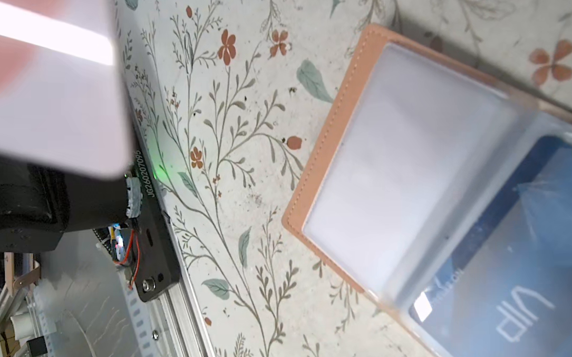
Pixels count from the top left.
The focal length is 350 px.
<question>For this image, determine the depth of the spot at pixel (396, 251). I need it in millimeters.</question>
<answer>157 millimeters</answer>
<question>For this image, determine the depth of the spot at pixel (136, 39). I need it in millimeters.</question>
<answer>324 millimeters</answer>
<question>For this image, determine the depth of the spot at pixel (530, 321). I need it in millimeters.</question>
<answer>124 millimeters</answer>
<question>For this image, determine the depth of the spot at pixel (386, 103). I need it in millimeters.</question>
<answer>156 millimeters</answer>
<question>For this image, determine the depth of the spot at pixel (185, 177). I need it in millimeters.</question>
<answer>285 millimeters</answer>
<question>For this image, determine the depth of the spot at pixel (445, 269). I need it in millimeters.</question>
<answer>143 millimeters</answer>
